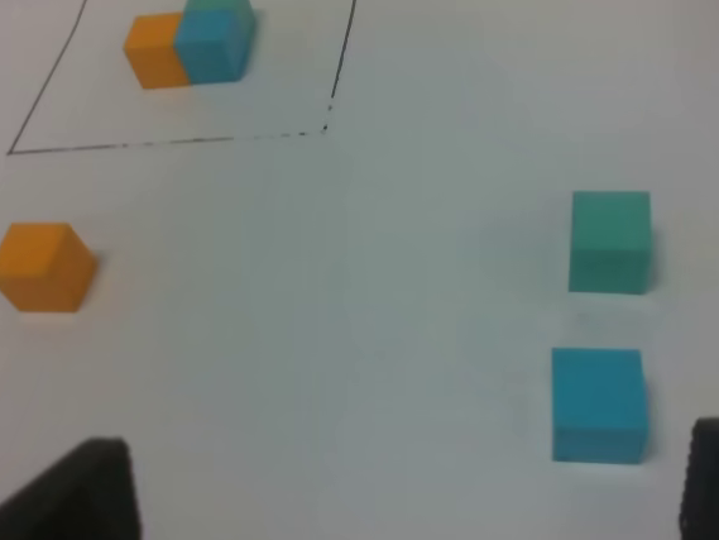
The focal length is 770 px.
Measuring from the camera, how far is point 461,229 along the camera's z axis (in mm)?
473

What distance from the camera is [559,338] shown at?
1.357 feet

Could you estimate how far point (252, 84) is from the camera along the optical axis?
60.0 cm

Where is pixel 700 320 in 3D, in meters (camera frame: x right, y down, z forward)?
(0.180, 0.027, 0.406)

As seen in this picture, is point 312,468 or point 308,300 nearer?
point 312,468

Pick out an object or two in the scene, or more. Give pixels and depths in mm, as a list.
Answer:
- blue cube (597, 404): 347 mm
- template (190, 42): 574 mm

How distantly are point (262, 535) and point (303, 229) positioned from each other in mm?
196

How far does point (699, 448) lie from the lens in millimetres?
113

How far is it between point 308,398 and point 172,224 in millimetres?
173

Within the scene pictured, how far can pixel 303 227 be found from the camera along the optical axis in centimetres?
49.7

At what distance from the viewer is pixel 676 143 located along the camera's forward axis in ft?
1.595

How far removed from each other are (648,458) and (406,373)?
0.128 m

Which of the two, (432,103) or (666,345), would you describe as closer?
(666,345)

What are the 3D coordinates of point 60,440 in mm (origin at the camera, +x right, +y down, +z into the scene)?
(-164, 94, 430)

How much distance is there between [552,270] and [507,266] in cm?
2.6

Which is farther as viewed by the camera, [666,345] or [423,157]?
[423,157]

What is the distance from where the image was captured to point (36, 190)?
565 millimetres

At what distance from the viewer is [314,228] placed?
495 millimetres
